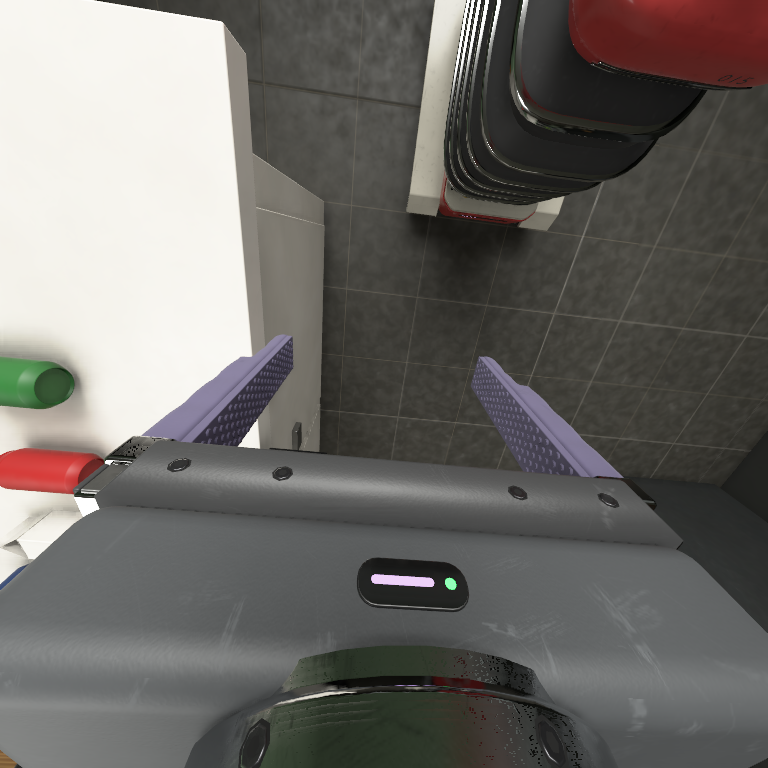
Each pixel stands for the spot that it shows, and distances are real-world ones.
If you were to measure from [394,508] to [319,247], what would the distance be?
107.6cm

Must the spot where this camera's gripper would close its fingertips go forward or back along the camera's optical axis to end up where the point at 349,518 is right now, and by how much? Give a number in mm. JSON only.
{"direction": "back", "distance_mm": 145}

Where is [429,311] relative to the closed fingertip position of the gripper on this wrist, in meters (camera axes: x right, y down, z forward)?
(0.195, -0.297, 1.054)

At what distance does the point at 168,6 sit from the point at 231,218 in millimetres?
1178

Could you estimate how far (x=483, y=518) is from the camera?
0.07 metres

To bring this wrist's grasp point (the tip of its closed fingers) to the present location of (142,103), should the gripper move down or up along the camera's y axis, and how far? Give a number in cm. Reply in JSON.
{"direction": "up", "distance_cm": 25.3}

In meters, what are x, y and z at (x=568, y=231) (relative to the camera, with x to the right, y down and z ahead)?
(0.713, -0.589, 1.130)

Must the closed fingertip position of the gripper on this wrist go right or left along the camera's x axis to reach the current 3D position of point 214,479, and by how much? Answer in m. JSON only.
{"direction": "left", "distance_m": 0.039}

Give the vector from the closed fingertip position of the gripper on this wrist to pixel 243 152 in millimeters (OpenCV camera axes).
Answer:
(-152, -233, 107)

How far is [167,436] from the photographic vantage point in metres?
0.09

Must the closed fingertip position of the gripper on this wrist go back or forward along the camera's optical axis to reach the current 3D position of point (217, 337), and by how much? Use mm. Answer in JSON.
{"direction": "forward", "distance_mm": 173}

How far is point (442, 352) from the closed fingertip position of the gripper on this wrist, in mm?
1175

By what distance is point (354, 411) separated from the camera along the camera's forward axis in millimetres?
1480

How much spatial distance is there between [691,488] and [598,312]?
4.142 feet

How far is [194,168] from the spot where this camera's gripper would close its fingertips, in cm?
30.1

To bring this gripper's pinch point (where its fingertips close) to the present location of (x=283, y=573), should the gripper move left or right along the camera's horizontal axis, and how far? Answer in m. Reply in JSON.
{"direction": "left", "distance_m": 0.018}

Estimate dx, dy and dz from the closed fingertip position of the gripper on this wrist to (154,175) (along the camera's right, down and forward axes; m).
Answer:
(-0.240, -0.201, 0.097)

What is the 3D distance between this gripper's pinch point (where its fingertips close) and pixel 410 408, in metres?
1.28

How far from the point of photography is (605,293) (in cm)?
123.3

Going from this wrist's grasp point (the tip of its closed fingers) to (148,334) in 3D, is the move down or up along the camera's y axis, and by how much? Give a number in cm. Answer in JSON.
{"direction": "up", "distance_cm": 4.8}
